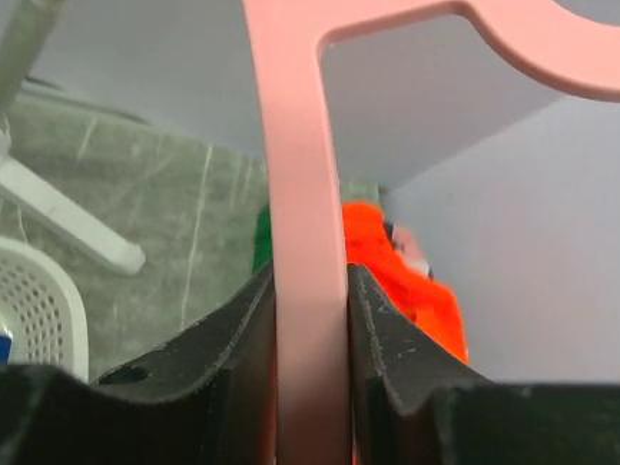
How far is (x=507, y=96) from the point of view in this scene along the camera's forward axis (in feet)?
2.427

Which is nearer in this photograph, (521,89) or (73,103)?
(73,103)

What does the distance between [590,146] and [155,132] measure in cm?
56.5

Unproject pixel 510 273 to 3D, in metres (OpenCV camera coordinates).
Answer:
(0.291, 0.060, 0.801)

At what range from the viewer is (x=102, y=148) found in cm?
62.6

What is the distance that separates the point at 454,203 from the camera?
2.889 ft

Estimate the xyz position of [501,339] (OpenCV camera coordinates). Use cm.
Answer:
(27.8, 15.5, 80.3)

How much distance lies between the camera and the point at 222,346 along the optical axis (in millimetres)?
91

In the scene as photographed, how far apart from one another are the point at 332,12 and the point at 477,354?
781 mm

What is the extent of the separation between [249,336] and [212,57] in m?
0.554

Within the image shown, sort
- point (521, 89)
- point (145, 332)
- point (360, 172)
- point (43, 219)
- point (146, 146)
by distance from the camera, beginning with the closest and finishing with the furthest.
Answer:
point (43, 219) < point (145, 332) < point (146, 146) < point (521, 89) < point (360, 172)

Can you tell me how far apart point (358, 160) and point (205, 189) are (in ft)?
0.879

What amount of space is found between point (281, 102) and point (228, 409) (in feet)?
0.242

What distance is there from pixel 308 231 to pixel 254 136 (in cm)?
64.8

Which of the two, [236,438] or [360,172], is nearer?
[236,438]

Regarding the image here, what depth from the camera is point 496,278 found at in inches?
32.20

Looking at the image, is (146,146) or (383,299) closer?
(383,299)

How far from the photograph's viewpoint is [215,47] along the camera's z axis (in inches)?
23.10

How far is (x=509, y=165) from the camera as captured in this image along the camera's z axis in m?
0.815

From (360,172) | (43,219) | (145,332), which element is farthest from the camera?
(360,172)

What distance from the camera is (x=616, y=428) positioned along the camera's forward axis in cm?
3.3

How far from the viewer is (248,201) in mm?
741

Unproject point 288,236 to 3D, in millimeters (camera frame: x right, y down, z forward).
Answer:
(-4, 1, 121)
